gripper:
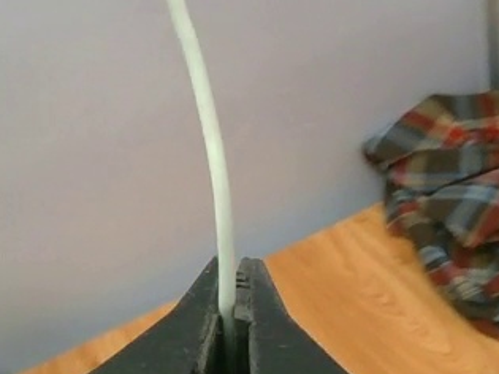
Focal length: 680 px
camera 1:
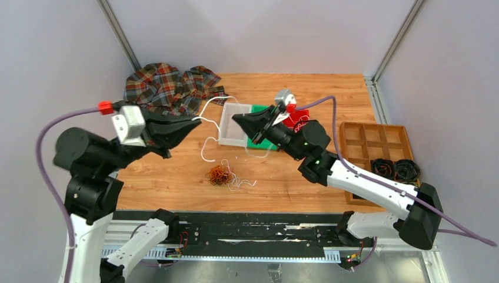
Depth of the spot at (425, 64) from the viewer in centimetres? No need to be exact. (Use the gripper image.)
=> 83
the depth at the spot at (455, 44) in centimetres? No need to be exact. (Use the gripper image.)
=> 84
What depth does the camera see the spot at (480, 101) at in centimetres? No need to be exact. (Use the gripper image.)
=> 85
